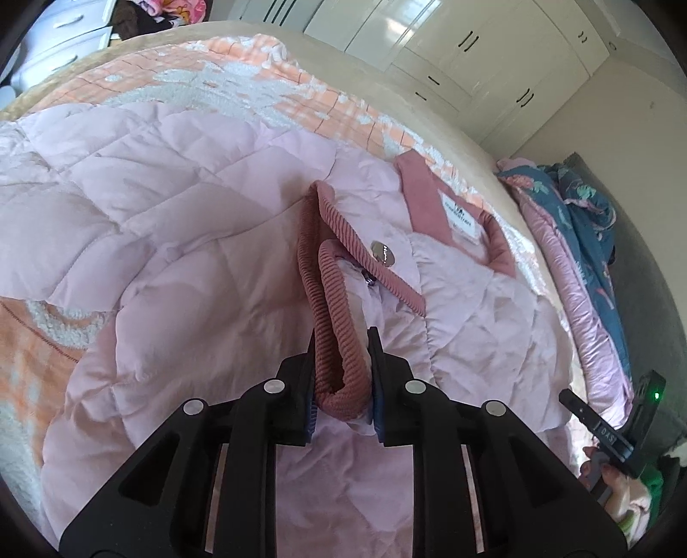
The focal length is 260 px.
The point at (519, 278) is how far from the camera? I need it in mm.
351 mm
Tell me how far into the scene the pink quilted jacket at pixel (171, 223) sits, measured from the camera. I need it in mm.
109 mm
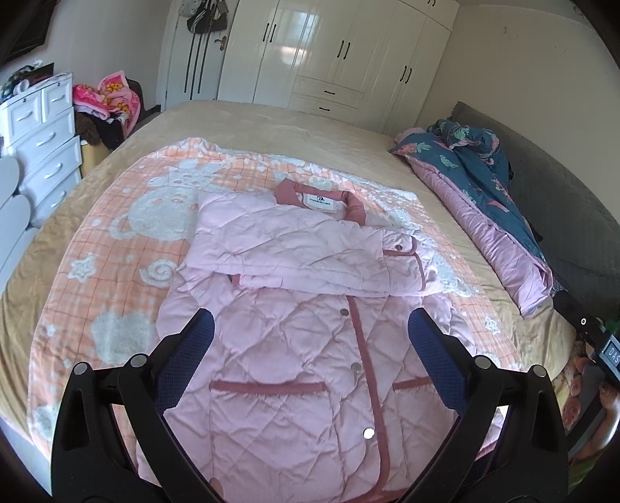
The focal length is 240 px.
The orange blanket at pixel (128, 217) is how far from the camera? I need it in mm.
406 mm
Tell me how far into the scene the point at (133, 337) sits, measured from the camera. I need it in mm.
254 mm
